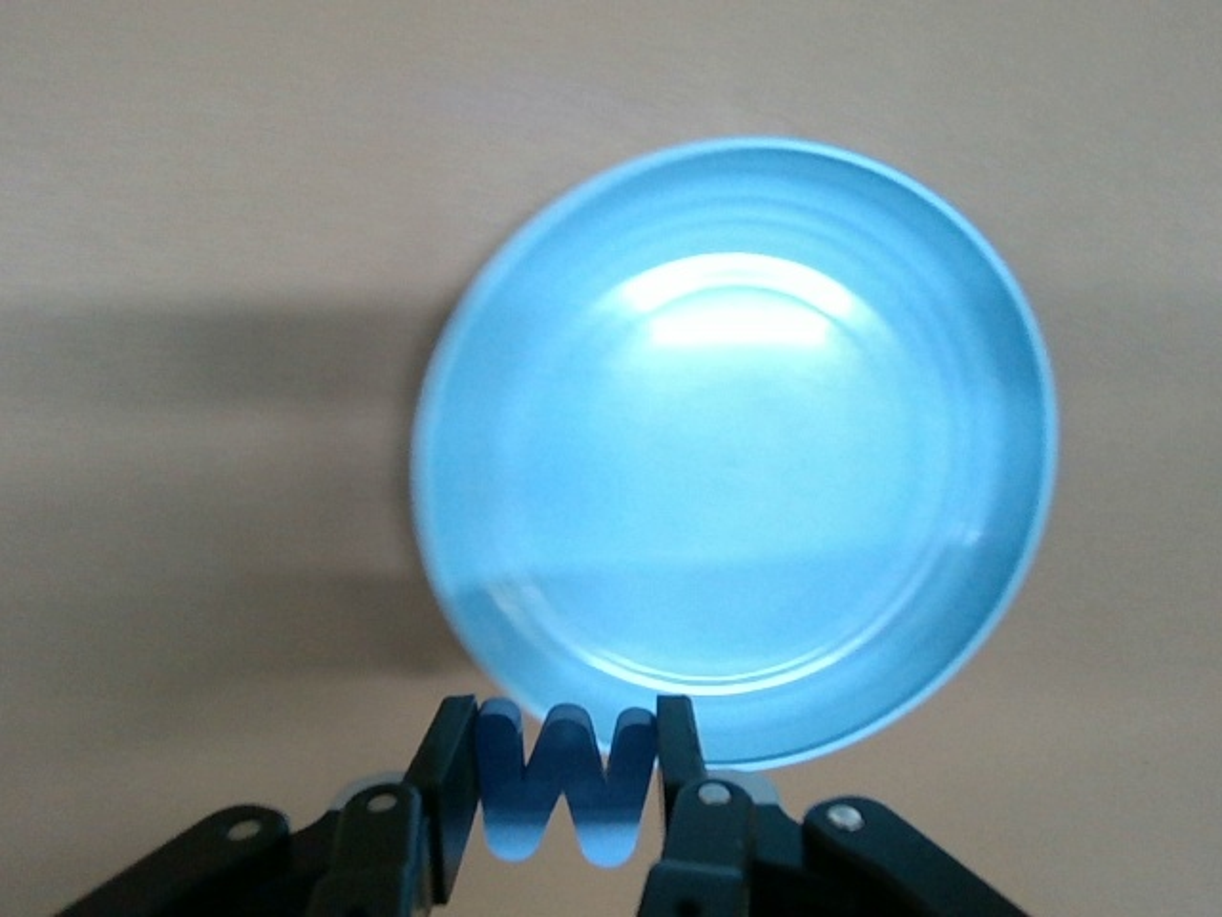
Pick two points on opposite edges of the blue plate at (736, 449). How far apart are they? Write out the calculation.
Physical span ≈ 19.6 cm
Edges: (425, 386), (1047, 511)
Span in pixels = √((1047 − 425)² + (511 − 386)²) = 634 px
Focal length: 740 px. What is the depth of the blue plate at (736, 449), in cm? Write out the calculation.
Distance from the camera = focal length × physical span ÷ span in pixels = 740 × 19.6 ÷ 634 = 22.9 cm
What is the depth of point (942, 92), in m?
0.230
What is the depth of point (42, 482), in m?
0.224
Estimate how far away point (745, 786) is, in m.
0.177
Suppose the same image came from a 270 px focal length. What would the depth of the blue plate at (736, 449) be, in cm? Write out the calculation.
Distance from the camera = focal length × physical span ÷ span in pixels = 270 × 19.6 ÷ 634 = 8.3 cm
